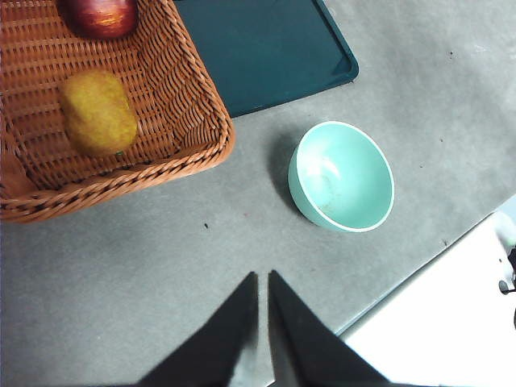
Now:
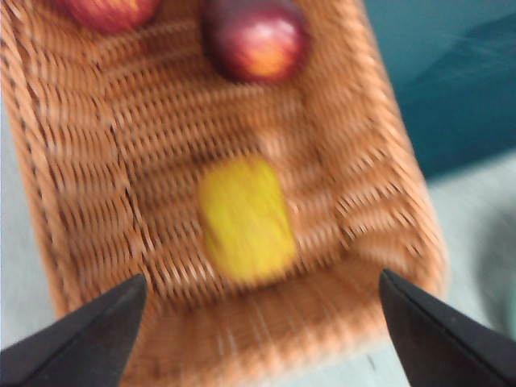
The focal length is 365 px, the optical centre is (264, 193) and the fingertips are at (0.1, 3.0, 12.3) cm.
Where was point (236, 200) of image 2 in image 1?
[91, 89]
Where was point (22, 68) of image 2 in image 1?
out of view
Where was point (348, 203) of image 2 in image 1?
[175, 115]
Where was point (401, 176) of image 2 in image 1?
[201, 82]
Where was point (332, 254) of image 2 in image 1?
[168, 152]
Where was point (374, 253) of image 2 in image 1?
[194, 140]
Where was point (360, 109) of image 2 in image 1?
[172, 48]
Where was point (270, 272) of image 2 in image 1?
[121, 144]
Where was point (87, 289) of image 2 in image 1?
out of view
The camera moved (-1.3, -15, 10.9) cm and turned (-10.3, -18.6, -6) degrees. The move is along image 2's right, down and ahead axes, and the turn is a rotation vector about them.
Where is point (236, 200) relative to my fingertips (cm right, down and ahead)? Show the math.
Same point in image 1: (91, 89)
Lens distortion: small
With the camera's turn undone = (91, 89) rotated by (10.3, 18.6, 6) degrees = (228, 15)
Shift in y = 15 - 200 = -185 px
Pixels from centre = 15 - 193 = -178 px
Depth = (focal length · move down - pixels from centre · move ahead) / shift = (365 · (-15) - (-178) · 10.9) / (-185) = (-5475 - (-1940.2)) / (-185) = -3534.8 / (-185) = 19.1 cm
Right of the camera = (x - centre x) · depth / focal length = (236 - 264) · 19.1 / 365 = -1.5 cm
Down from the camera = (y - centre y) · depth / focal length = (200 - 193) · 19.1 / 365 = 0.4 cm
From the fingertips = (right, down, depth) - fingertips = (-1.5, 0.4, 19.1) - (0.1, 3.0, 12.3) = (-1.6, -2.6, 6.8) cm
Would the fingertips close on that exact spot? no
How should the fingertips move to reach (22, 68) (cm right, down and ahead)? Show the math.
Same point in image 1: out of view, so can't triangulate
Estimated depth ≈ 18.7 cm
Right of the camera = (x - centre x) · depth / focal length = (22 - 264) · 18.7 / 365 = -12.4 cm
Down from the camera = (y - centre y) · depth / focal length = (68 - 193) · 18.7 / 365 = -6.4 cm
From the fingertips = (right, down, depth) - fingertips = (-12.4, -6.4, 18.7) - (0.1, 3.0, 12.3) = (-12.5, -9.4, 6.4) cm
Would the fingertips close on that exact spot? no
